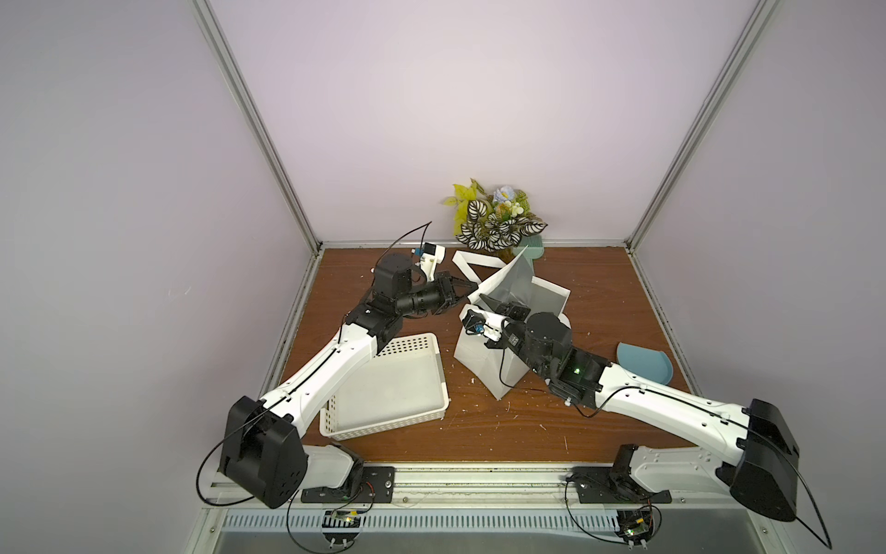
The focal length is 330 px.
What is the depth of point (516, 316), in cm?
62.8
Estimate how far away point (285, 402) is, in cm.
44.0
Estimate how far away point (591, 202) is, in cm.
112.6
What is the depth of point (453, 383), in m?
0.903
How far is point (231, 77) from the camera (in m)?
0.802
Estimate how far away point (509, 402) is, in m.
0.867
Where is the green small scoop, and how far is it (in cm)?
(534, 249), 121.2 cm
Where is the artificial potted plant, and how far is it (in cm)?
(497, 221), 94.7 cm
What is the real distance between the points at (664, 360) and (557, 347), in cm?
60.5
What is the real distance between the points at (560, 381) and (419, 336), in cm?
45.5
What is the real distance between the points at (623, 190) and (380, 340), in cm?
92.9
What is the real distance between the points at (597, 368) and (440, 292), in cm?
30.6
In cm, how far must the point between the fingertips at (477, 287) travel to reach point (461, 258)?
8.2
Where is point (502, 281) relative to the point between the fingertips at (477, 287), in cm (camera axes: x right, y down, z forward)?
6.3, -1.2, 5.9
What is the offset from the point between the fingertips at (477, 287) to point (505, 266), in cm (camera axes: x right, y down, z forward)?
6.9, -4.7, 4.6
